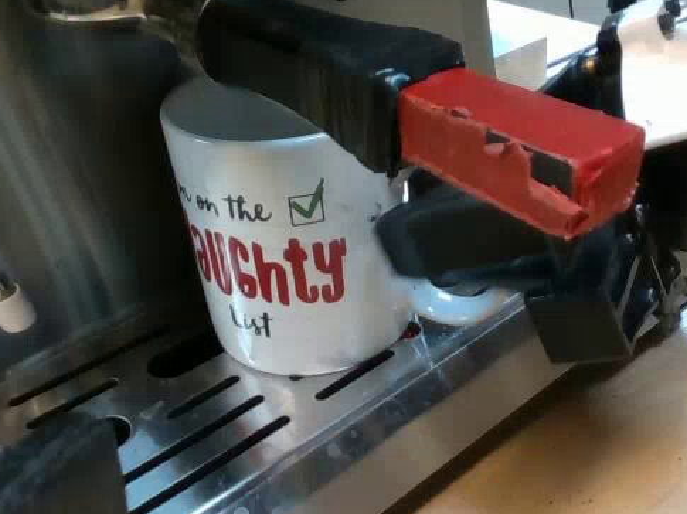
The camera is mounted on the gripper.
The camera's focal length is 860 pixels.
[request] What is the distance between the camera and the white mug at [279, 271]? Use centimetres.
[reply] It's roughly 28.9 centimeters from the lens.
[request] The steel espresso machine at [46, 157] from the pale wooden tabletop at [570, 497], distance? Use centimetres.
[reply] They're about 23.0 centimeters apart.
[request] quick check: the point at [82, 492] or the point at [533, 368] closer to cam?
[reply] The point at [82, 492] is the nearer one.
[request] From where this photo was taken, how far away is the pale wooden tabletop at [570, 497]? Use centimetres.
[reply] I'd estimate 32.4 centimeters.
[request] Work out how far the steel espresso machine at [46, 157] is from the camera's viewpoint. Use centimetres.
[reply] 31.3 centimeters, roughly.
[request] I want to know how far the point at [60, 244] is from the camera. Use centimetres.
[reply] Around 32.8 centimeters.
[request] How far from the camera would you say the point at [318, 351] is? Use centimetres.
[reply] Somewhere near 31.0 centimeters.
[request] Compared with the point at [679, 181], is the point at [366, 207] farther from the camera?
[reply] yes
